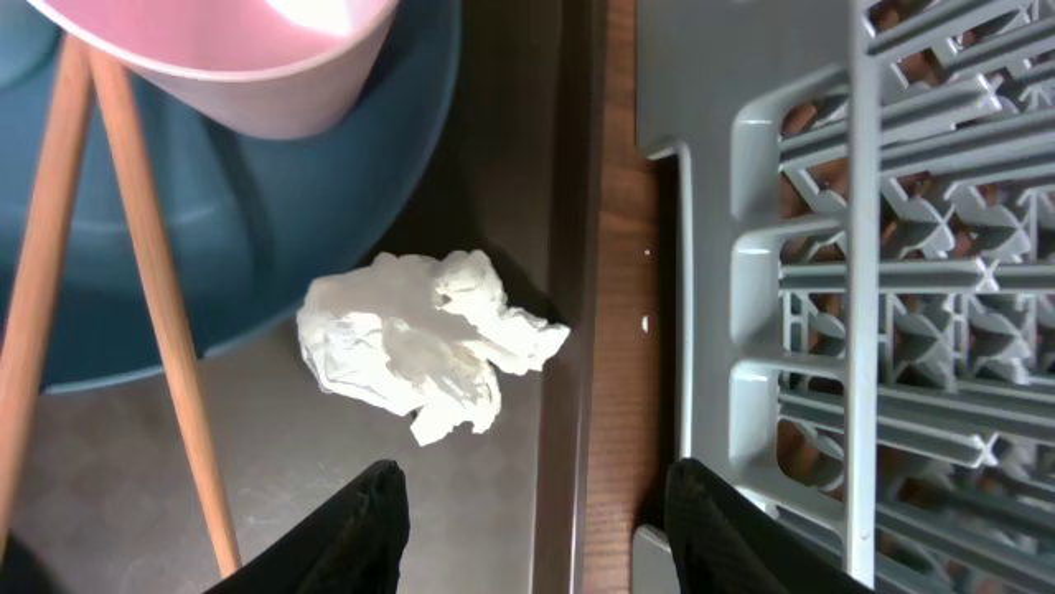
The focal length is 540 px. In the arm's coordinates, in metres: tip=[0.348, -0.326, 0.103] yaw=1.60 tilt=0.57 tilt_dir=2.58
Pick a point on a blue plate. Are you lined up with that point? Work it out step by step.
Blue plate: at (330, 231)
Where the gripper would land: (445, 407)
Offset right in the picture ≈ -0.034 m
Offset up in the picture ≈ 0.054 m
Picture right, in the arm's axes = (cos(yaw), sin(yaw)) = (cos(1.60), sin(1.60)) = (-0.029, 1.000)
Picture up, in the arm's axes = (-sin(yaw), cos(yaw)) = (-1.000, -0.029)
Move = offset right × picture right + offset up × picture up = -0.034 × (-0.029, 1.000) + 0.054 × (-1.000, -0.029) = (-0.053, -0.036) m
New position = tip + move = (0.348, -0.326) + (-0.053, -0.036) = (0.295, -0.362) m
Length of the move = √((-0.053)² + (-0.036)²) = 0.064 m
Lined up (within 0.02 m)? 0.064 ≥ 0.02, so no
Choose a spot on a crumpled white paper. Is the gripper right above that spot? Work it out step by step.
Crumpled white paper: at (426, 345)
Where the gripper would land: (445, 407)
Offset right in the picture ≈ -0.008 m
Offset up in the picture ≈ 0.020 m
Picture right, in the arm's axes = (cos(yaw), sin(yaw)) = (cos(1.60), sin(1.60)) = (-0.029, 1.000)
Picture up, in the arm's axes = (-sin(yaw), cos(yaw)) = (-1.000, -0.029)
Move = offset right × picture right + offset up × picture up = -0.008 × (-0.029, 1.000) + 0.020 × (-1.000, -0.029) = (-0.020, -0.009) m
New position = tip + move = (0.348, -0.326) + (-0.020, -0.009) = (0.328, -0.335) m
Length of the move = √((-0.020)² + (-0.009)²) = 0.022 m
Lined up (within 0.02 m)? 0.022 ≥ 0.02, so no
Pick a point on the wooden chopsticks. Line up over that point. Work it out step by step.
Wooden chopsticks: at (162, 330)
Where the gripper would land: (445, 407)
Offset right in the picture ≈ -0.071 m
Offset up in the picture ≈ 0.026 m
Picture right, in the arm's axes = (cos(yaw), sin(yaw)) = (cos(1.60), sin(1.60)) = (-0.029, 1.000)
Picture up, in the arm's axes = (-sin(yaw), cos(yaw)) = (-1.000, -0.029)
Move = offset right × picture right + offset up × picture up = -0.071 × (-0.029, 1.000) + 0.026 × (-1.000, -0.029) = (-0.024, -0.072) m
New position = tip + move = (0.348, -0.326) + (-0.024, -0.072) = (0.324, -0.398) m
Length of the move = √((-0.024)² + (-0.072)²) = 0.076 m
Lined up to begin with (within 0.02 m)? 0.076 ≥ 0.02, so no
